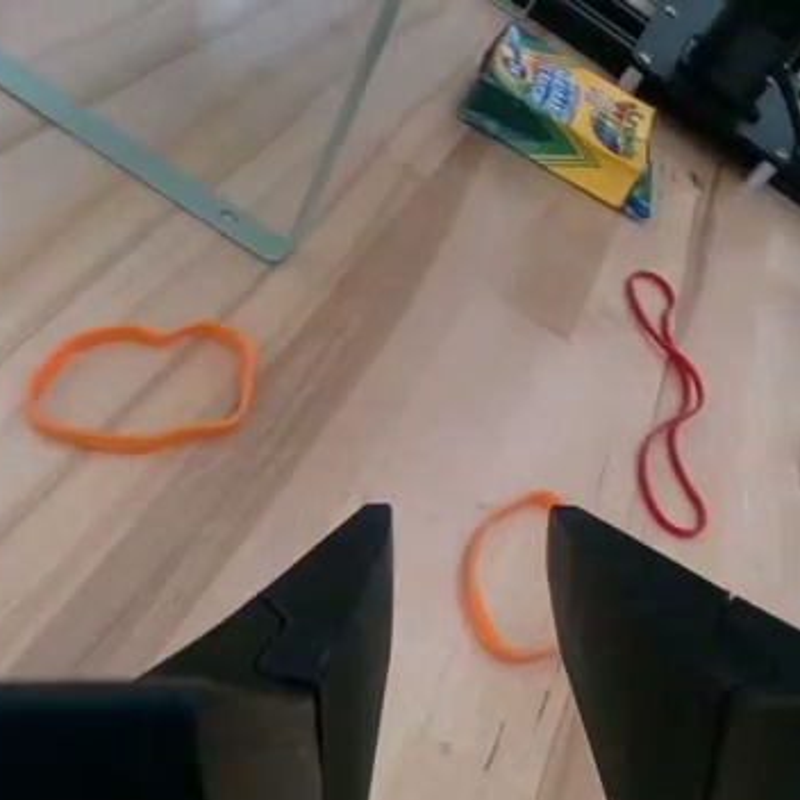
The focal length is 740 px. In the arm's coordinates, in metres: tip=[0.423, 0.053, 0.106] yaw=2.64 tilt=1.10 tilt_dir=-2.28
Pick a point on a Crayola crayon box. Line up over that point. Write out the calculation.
Crayola crayon box: pixel (542, 103)
Going straight down, the gripper lands at: (292, 747)
Offset right in the image ≈ 0.087 m
Offset up in the image ≈ 0.311 m
Image right, in the arm's axes = (cos(yaw), sin(yaw)) = (cos(2.64), sin(2.64)) = (-0.877, 0.481)
Image up, in the arm's axes = (-sin(yaw), cos(yaw)) = (-0.481, -0.877)
Move = offset right * image right + offset up * image up = 0.087 * (-0.877, 0.481) + 0.311 * (-0.481, -0.877) = (-0.226, -0.231) m
Goal = tip + move = (0.423, 0.053) + (-0.226, -0.231) = (0.197, -0.178) m
Length of the move = sqrt((-0.226)^2 + (-0.231)^2) = 0.323 m
Lined up already (within 0.02 m)? 0.323 >= 0.02, so no
